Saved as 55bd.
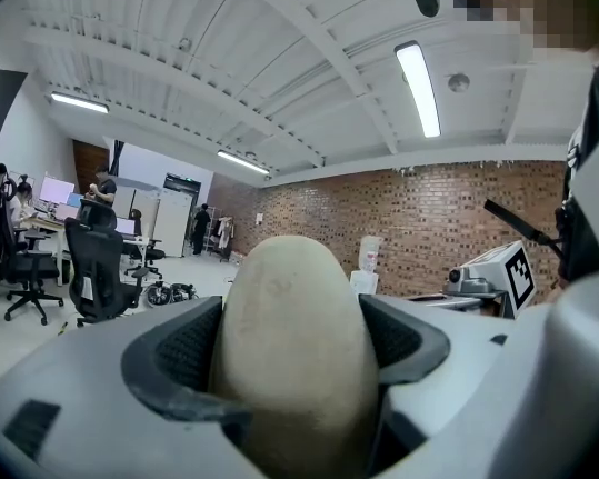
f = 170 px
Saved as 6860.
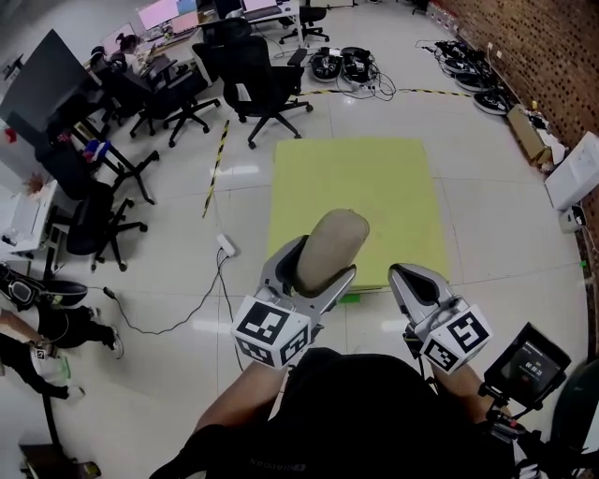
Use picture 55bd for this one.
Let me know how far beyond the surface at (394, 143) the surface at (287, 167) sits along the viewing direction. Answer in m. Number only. 1.92
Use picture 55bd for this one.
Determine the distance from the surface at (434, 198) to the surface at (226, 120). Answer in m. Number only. 3.45
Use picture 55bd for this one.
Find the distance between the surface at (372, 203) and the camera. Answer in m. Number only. 2.53
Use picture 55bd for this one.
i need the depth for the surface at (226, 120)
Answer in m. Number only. 2.28
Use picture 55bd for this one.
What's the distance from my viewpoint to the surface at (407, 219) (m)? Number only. 2.17
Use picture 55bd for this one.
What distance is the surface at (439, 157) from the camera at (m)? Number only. 1.81
